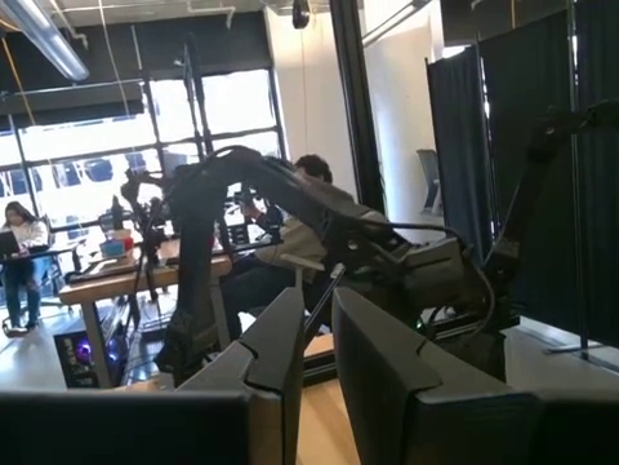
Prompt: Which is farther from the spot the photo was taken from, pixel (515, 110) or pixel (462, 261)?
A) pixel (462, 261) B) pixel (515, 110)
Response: B

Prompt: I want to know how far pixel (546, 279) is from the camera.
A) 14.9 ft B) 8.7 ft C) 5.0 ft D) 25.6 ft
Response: B

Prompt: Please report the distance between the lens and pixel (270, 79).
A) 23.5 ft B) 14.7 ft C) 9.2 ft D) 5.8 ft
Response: B

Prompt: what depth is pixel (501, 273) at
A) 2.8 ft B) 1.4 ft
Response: A

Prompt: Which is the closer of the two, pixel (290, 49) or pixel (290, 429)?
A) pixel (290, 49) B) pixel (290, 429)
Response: B

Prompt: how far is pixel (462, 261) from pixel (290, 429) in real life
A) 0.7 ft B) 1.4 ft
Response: B

